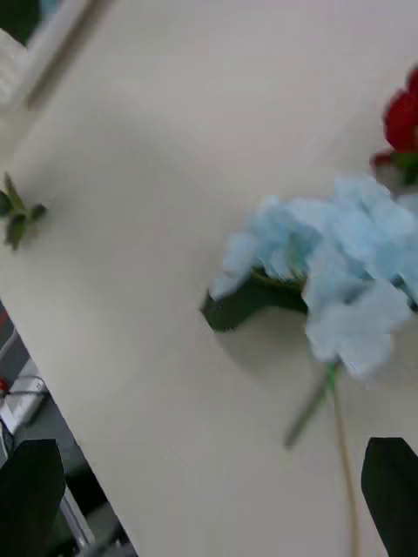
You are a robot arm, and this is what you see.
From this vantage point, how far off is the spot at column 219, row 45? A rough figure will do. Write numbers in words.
thirty-eight centimetres
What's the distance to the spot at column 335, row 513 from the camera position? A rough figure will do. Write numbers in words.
twenty-six centimetres
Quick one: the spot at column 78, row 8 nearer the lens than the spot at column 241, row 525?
no
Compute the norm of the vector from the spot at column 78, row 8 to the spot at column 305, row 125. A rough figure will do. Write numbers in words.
forty-two centimetres
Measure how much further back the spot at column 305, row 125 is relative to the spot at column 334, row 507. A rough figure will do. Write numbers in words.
six centimetres
